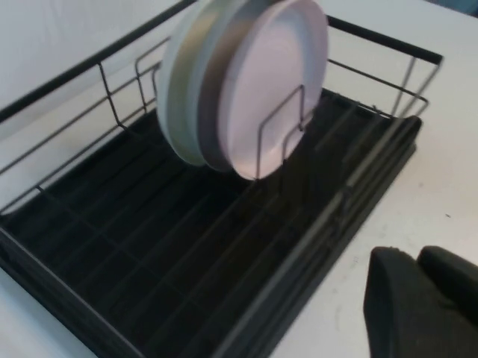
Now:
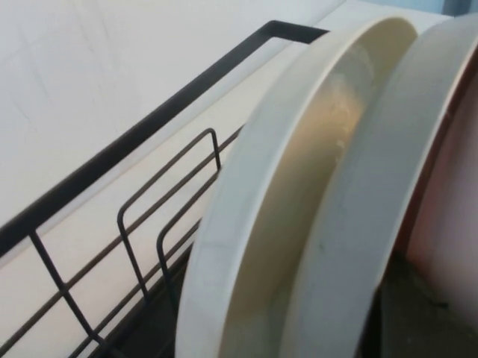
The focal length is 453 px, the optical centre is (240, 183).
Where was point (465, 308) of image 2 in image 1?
on the gripper
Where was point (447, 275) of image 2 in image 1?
on the gripper
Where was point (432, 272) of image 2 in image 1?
on the gripper
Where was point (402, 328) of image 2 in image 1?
on the gripper
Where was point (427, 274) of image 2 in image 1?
on the gripper
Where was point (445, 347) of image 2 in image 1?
on the gripper
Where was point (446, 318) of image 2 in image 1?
on the gripper
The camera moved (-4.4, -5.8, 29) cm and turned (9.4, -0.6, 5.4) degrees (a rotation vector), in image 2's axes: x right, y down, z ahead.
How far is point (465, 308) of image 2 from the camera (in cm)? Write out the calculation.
Same point in image 1: it moves with the camera, so can't triangulate
Depth by eye ≈ 9.4 cm
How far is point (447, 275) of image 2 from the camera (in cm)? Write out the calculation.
Same point in image 1: it moves with the camera, so can't triangulate
Depth by eye ≈ 10.1 cm
